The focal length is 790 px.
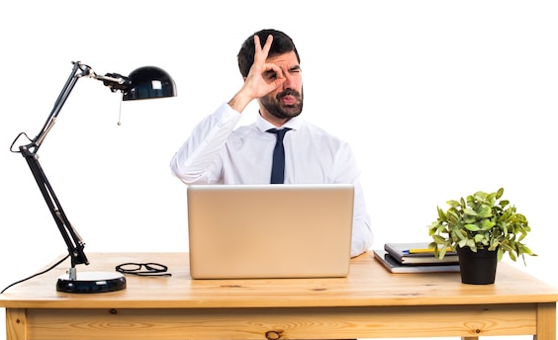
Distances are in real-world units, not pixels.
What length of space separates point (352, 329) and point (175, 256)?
0.87 meters

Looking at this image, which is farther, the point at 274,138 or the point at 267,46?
the point at 274,138

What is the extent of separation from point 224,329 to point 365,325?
0.41 m

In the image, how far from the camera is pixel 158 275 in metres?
2.56

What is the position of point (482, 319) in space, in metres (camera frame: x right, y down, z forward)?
(0.59, 0.44, 2.30)

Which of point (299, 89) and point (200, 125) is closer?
point (200, 125)

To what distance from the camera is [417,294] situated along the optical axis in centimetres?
229

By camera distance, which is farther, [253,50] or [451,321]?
[253,50]

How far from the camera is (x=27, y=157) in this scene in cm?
235

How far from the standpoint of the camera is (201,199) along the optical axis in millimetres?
2368

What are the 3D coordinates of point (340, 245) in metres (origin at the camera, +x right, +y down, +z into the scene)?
(0.19, 0.24, 2.46)

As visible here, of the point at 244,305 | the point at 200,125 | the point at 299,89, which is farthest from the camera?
the point at 299,89

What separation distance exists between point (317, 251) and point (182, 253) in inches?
27.9

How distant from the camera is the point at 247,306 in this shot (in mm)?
2222

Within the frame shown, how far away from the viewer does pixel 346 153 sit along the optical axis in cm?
352

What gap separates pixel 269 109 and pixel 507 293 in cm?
150

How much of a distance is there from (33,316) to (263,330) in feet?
2.20

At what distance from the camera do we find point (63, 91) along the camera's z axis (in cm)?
239

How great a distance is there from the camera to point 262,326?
2.28 meters

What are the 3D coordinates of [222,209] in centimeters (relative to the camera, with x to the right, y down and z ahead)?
(-17, 12, 238)

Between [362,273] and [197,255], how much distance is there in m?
0.55

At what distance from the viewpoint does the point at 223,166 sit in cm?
349

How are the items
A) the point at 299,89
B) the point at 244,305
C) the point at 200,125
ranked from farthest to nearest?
the point at 299,89
the point at 200,125
the point at 244,305
